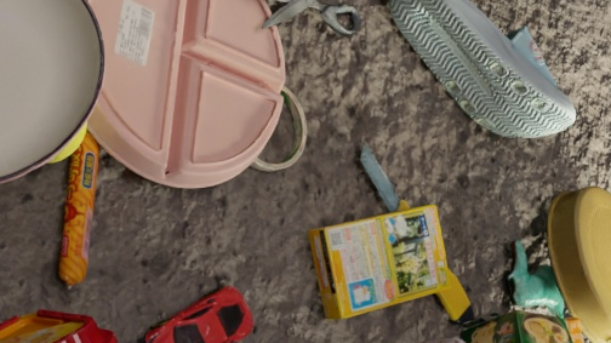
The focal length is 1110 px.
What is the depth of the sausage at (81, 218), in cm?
87.5
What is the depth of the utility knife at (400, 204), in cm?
112.6
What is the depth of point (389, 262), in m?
1.050
